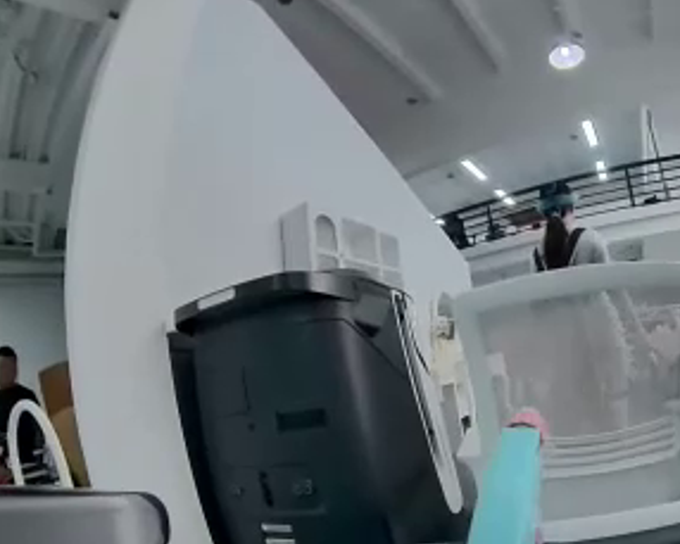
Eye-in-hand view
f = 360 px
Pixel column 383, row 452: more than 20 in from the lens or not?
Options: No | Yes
Yes
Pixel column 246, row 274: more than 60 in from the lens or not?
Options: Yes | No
Yes
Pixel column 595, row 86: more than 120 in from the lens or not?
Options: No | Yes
Yes
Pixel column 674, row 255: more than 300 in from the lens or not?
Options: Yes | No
No
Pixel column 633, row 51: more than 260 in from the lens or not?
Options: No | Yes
No
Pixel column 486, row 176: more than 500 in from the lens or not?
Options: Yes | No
No
